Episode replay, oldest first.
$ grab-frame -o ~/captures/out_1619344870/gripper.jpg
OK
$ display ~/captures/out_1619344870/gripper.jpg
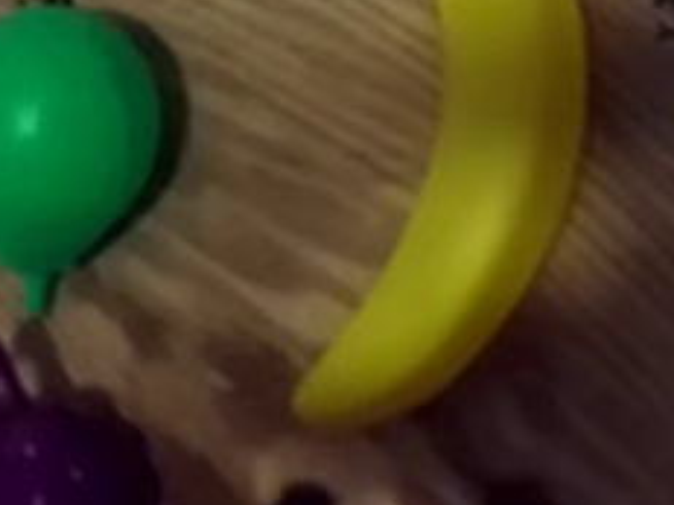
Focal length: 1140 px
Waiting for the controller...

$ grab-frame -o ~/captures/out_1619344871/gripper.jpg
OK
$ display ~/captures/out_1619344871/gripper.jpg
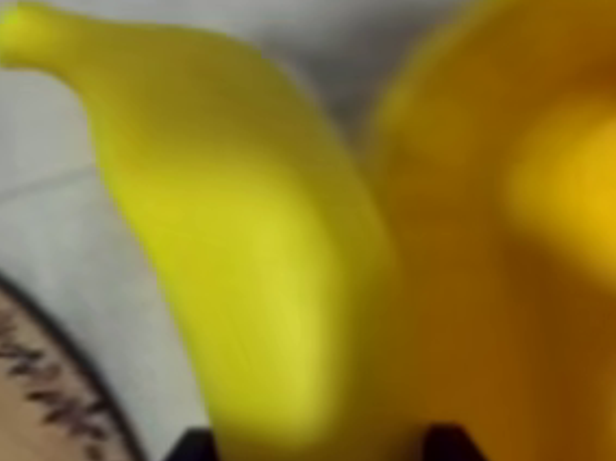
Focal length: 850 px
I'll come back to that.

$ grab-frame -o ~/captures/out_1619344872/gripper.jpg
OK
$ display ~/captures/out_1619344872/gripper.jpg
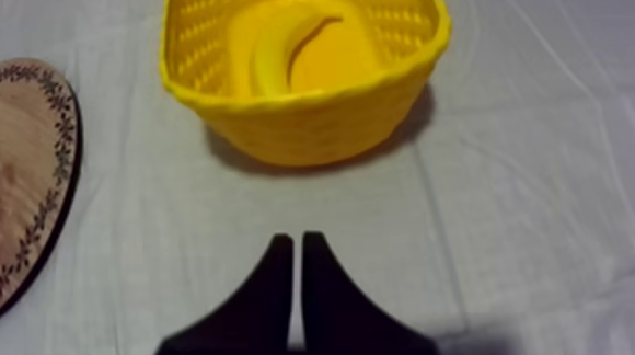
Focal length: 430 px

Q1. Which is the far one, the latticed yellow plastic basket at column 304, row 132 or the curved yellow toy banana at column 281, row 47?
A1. the curved yellow toy banana

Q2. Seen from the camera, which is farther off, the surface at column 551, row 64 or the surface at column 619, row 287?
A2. the surface at column 551, row 64

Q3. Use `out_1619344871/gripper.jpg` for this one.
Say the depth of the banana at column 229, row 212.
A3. roughly 12.1 cm

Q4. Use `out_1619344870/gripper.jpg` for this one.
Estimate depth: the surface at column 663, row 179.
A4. roughly 26.3 cm

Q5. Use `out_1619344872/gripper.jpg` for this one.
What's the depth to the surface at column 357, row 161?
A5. roughly 31.9 cm

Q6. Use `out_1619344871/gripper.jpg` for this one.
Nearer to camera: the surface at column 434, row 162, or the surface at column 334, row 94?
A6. the surface at column 434, row 162

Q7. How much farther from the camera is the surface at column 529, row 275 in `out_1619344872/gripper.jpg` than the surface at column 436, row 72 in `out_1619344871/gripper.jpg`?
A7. 6.0 cm

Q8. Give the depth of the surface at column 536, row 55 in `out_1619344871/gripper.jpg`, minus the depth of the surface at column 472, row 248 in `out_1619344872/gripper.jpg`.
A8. -5.0 cm

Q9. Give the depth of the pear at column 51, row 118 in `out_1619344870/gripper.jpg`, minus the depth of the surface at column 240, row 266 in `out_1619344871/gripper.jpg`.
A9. 15.9 cm

